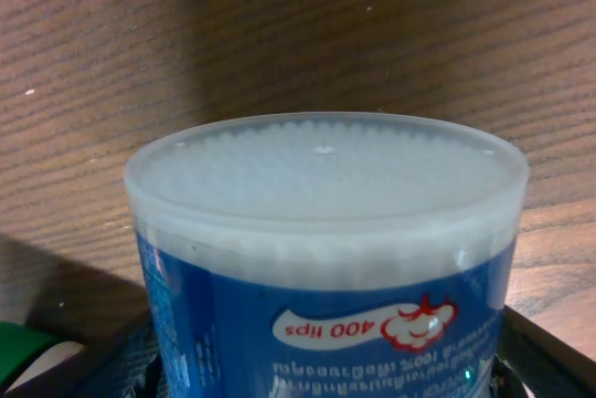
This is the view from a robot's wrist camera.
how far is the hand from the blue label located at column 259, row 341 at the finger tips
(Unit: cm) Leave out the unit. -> 4.1
